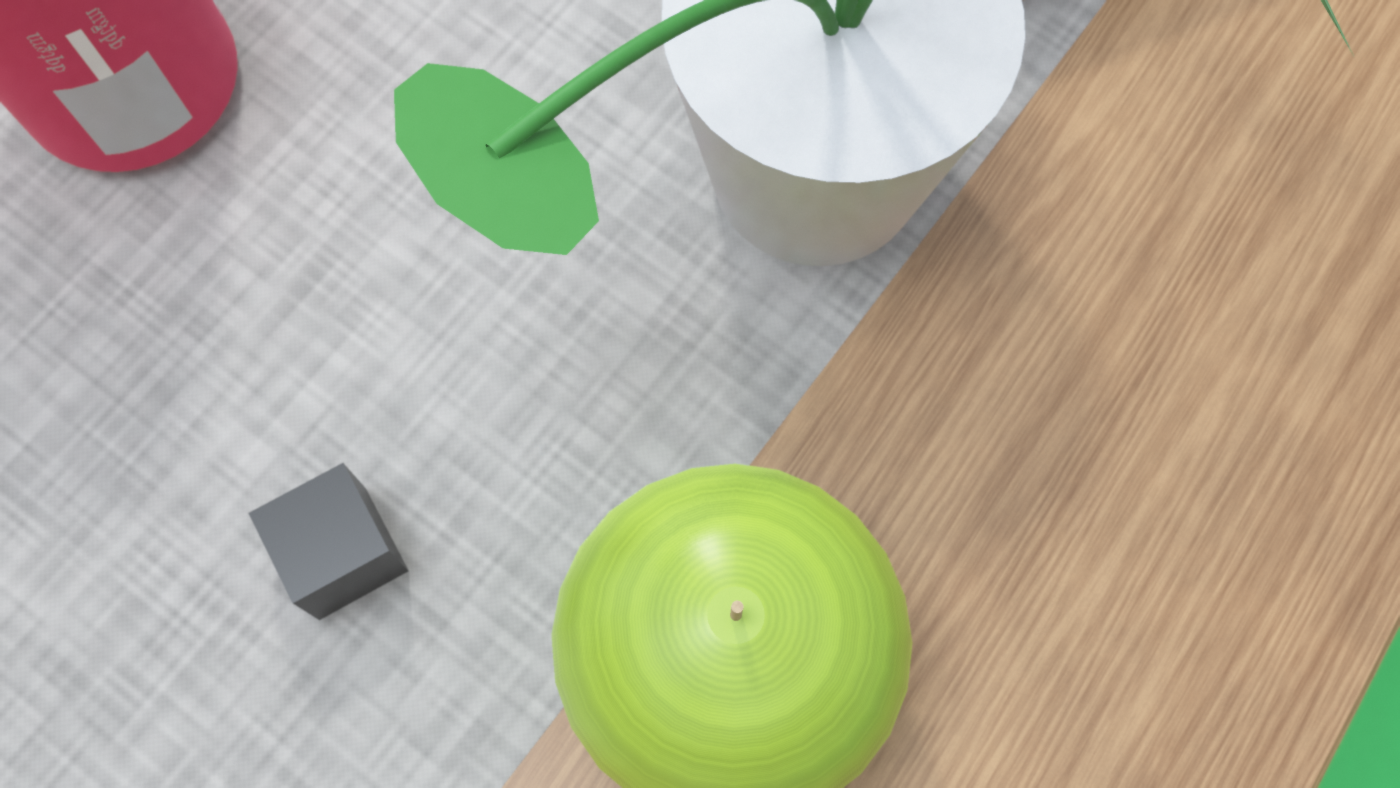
What distance is there between the spot at 1275,247 and the block @ 328,542? (in cm)
=> 27.6 cm.
distance camera the block @ 328,542
(in cm)
=> 35.1 cm.
If I'm looking through this camera, how far away is the spot at 1225,38? (in cm)
=> 42.8 cm.
how far the spot at 363,510 from the spot at 133,40
(in cm)
=> 13.4 cm.
Kindly provide the distance between the spot at 869,139 and the spot at 518,373. (in cm)
=> 12.3 cm.
Farther one, the spot at 869,139 or the spot at 518,373?
=> The spot at 518,373.
the camera and the spot at 1275,247 less than 20 cm apart? Answer yes or no.
=> No.
